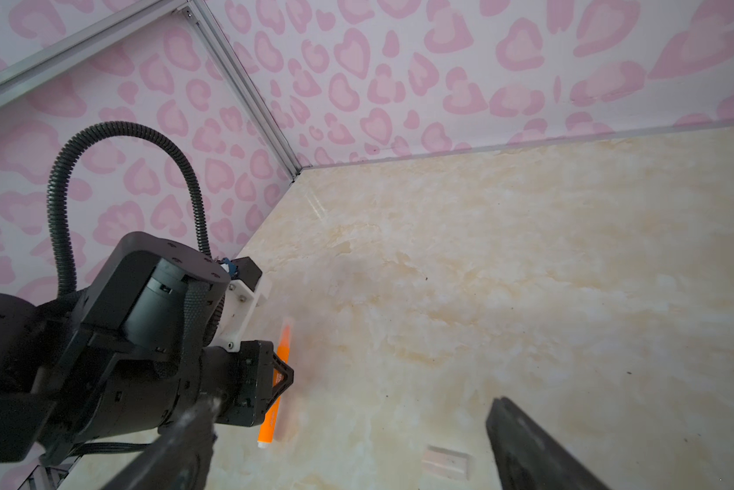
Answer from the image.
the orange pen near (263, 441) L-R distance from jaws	Left 9.2 cm.
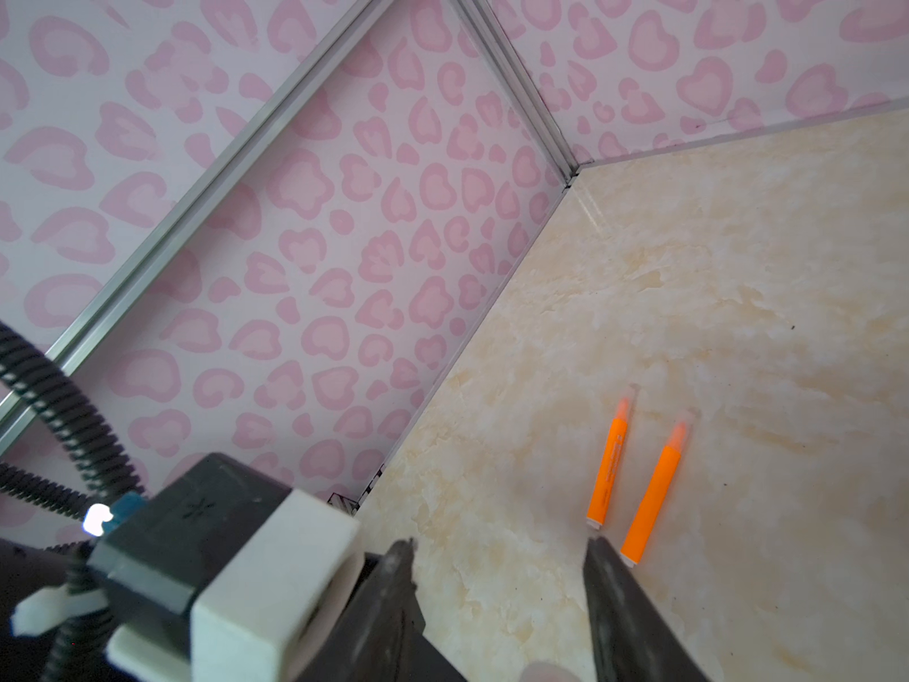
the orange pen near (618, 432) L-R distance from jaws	Right 12.4 cm.
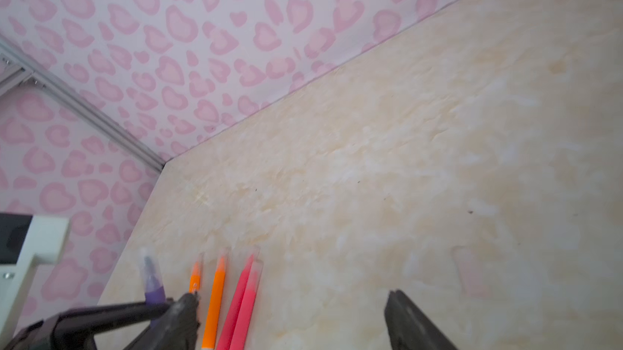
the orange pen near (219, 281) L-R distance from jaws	Left 10.4 cm.
